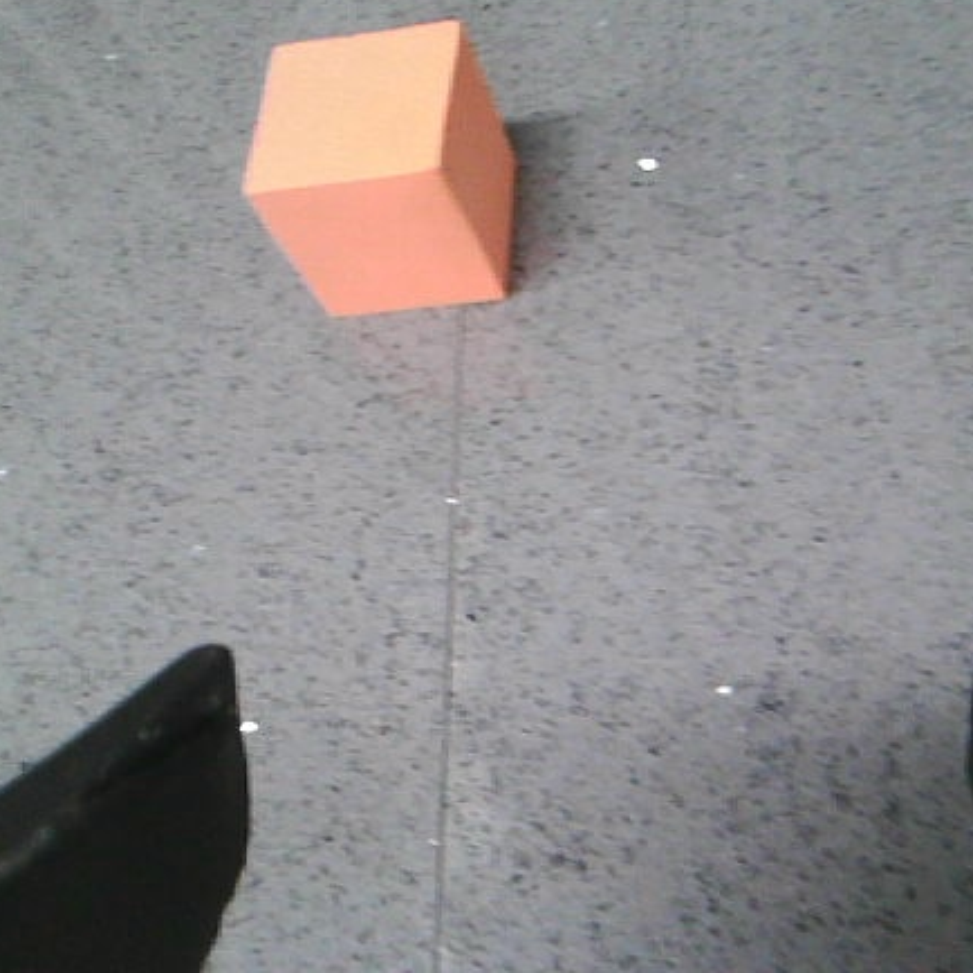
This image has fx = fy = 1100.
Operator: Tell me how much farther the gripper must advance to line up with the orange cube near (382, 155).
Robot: 0.221 metres.
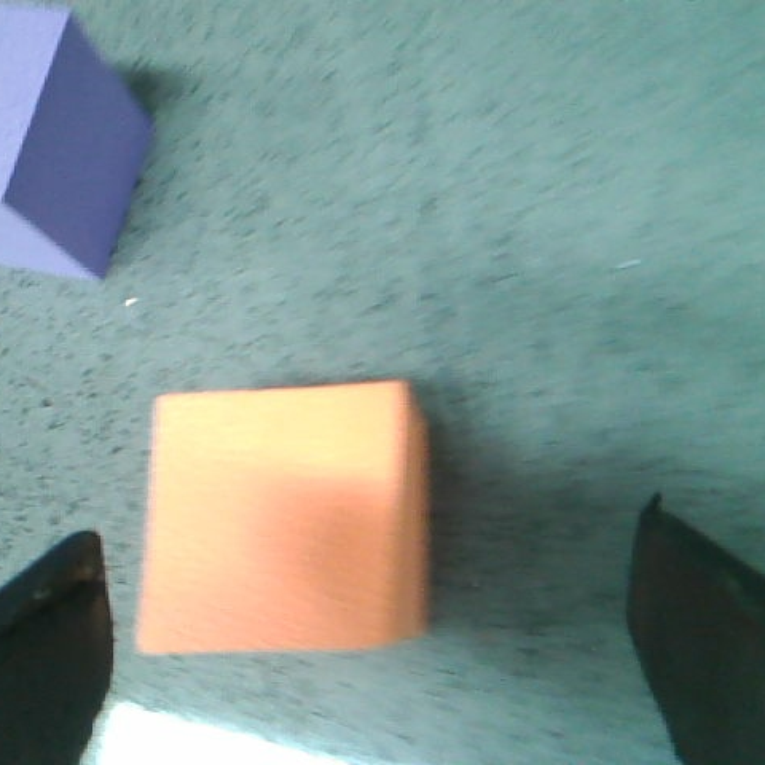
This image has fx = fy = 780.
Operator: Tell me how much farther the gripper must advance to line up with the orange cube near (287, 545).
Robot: 0.054 metres.
